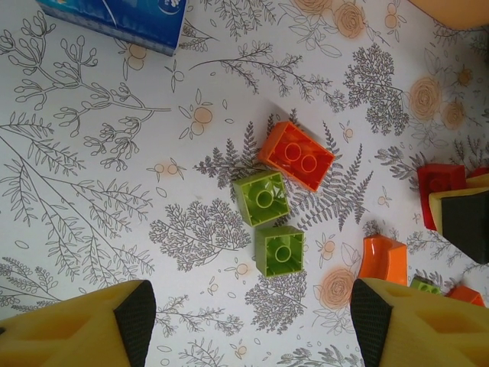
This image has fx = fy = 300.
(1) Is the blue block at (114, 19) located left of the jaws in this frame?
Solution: Yes
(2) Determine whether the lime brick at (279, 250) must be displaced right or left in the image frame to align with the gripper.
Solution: Left
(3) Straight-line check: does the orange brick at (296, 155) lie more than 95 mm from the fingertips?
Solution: Yes
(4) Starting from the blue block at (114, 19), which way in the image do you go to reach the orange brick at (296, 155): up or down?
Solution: Down
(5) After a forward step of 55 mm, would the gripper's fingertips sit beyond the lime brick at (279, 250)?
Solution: No
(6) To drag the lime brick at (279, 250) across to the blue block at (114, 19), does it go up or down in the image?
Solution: Up
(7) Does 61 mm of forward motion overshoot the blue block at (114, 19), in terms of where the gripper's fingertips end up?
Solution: No
